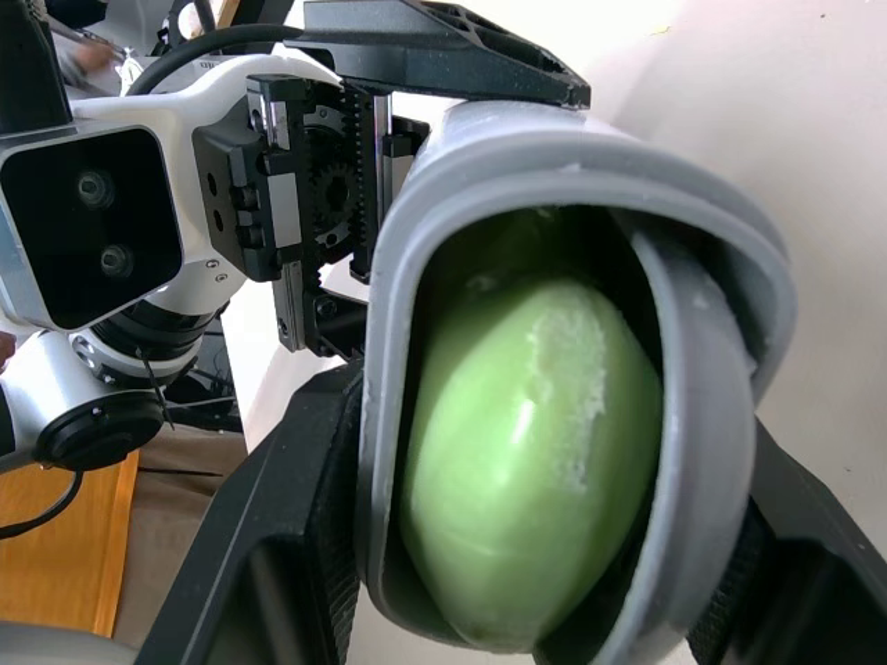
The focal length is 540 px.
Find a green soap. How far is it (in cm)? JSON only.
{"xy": [534, 437], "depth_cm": 5.4}
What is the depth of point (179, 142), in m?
0.145
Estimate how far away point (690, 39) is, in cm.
19.1
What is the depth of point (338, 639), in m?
0.063
